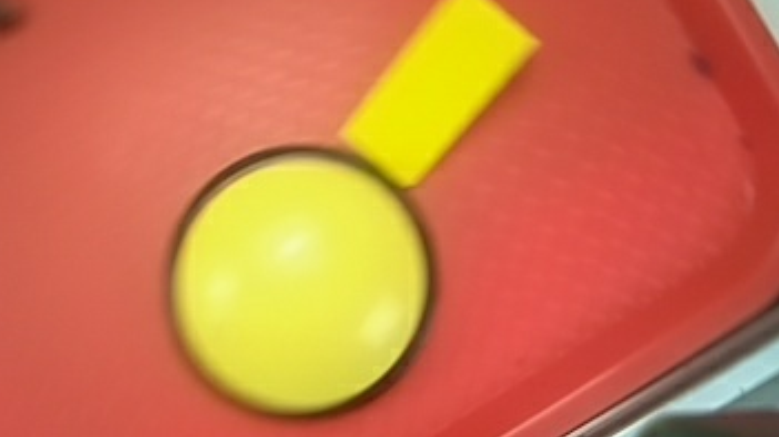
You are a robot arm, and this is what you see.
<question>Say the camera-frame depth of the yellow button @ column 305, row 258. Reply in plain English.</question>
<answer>Depth: 0.227m.</answer>
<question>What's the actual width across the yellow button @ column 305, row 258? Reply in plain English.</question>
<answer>Close to 0.080m.</answer>
